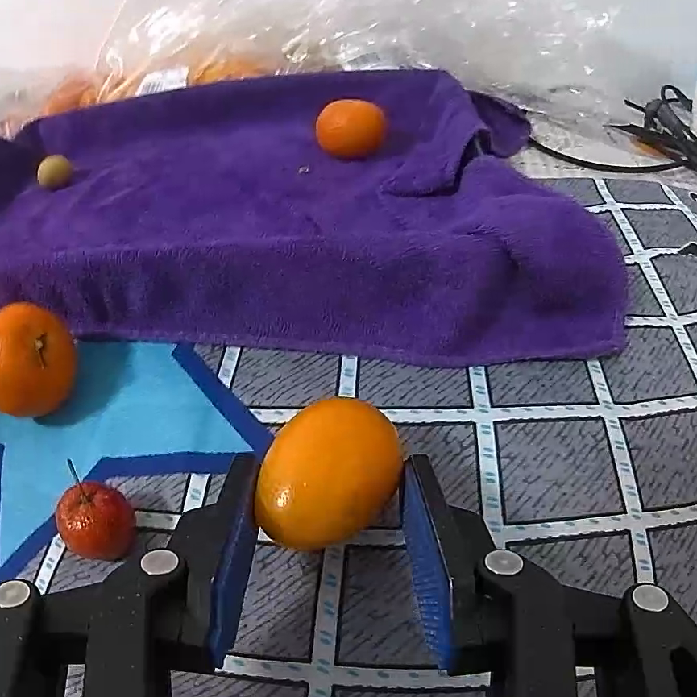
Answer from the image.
Question: Measured lengthwise in real life, which is shorter, the small red fruit at pixel 95,518 or the small orange at pixel 350,127?
Answer: The small red fruit

Question: Compared with the small orange at pixel 350,127, is the small red fruit at pixel 95,518 farther from the camera or closer to it?
Answer: Closer

Question: Which way along the image's horizontal axis does the small green fruit at pixel 56,170 need to go to meet the small orange at pixel 350,127? Reply with left or right.
Answer: Right

Question: In this wrist-camera image, is the small orange at pixel 350,127 closer to the camera than the towel at pixel 242,244 or farther from it?
Answer: Farther

Question: Which side of the image would the small orange at pixel 350,127 move toward on its way to the small red fruit at pixel 95,518, the left or the right?
Answer: Left

Question: To put the small orange at pixel 350,127 at the small red fruit at pixel 95,518, which way in the frame must it move? Answer with up or down.
Answer: Down

Question: Relative to the small green fruit at pixel 56,170, is the towel at pixel 242,244 farther from or closer to the camera?
Answer: Closer

